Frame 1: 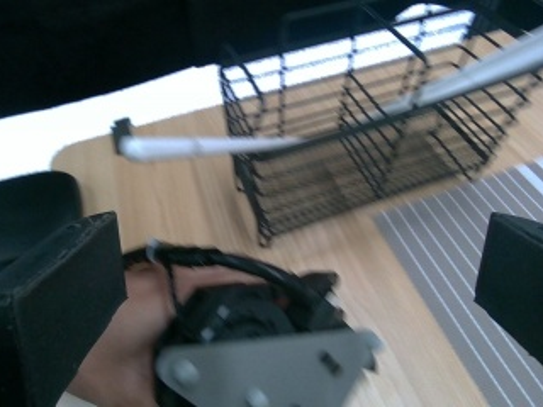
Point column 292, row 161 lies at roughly 36 centimetres from the camera.
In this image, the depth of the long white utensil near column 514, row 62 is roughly 23 centimetres.
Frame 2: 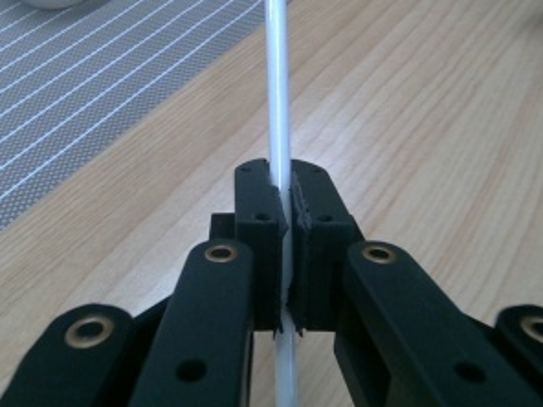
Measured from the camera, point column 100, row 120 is 18 centimetres away.
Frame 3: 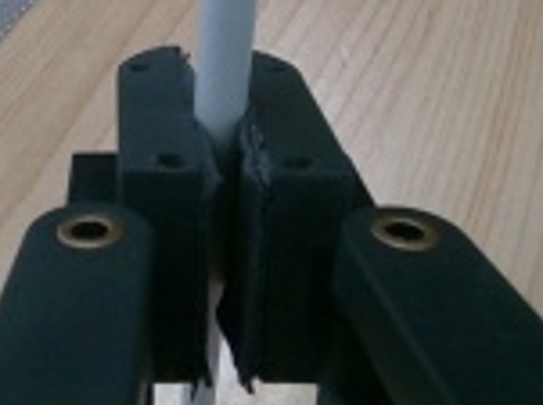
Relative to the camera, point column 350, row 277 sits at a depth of 8 centimetres.
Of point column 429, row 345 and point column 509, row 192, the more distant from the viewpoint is point column 509, row 192.
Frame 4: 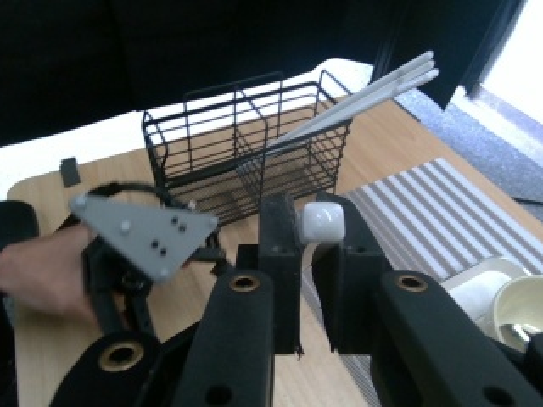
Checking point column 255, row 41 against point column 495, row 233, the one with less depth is point column 495, row 233.
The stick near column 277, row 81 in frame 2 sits 10 centimetres from the camera.
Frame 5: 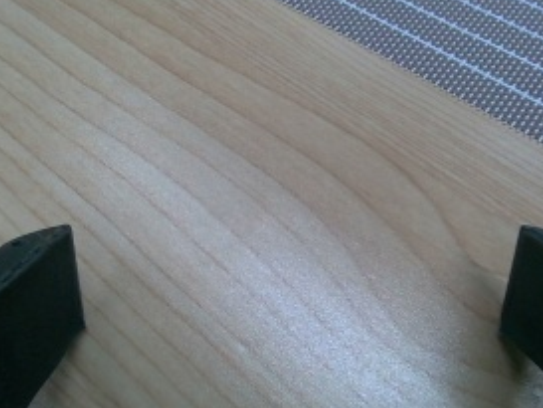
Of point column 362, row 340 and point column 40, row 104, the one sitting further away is point column 40, row 104.
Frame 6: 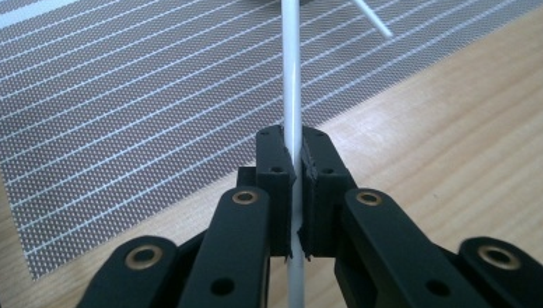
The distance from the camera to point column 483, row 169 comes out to 16 centimetres.
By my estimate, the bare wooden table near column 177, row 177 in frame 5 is 11 centimetres from the camera.
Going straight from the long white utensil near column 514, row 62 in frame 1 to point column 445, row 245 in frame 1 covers 14 centimetres.
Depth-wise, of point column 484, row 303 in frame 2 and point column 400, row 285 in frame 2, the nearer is point column 400, row 285 in frame 2.
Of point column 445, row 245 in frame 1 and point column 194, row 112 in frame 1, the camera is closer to point column 445, row 245 in frame 1.
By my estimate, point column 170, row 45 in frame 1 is 110 centimetres from the camera.
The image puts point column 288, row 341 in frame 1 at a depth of 14 centimetres.
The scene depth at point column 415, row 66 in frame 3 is 22 centimetres.
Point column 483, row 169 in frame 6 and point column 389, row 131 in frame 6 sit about 5 centimetres from each other.
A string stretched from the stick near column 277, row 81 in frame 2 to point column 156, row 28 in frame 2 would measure 14 centimetres.
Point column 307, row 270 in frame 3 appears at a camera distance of 9 centimetres.
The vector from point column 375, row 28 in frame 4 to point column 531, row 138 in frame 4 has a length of 85 centimetres.
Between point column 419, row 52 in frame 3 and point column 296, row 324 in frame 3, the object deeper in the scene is point column 419, row 52 in frame 3.
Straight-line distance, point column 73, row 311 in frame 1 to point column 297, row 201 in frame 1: 27 centimetres.
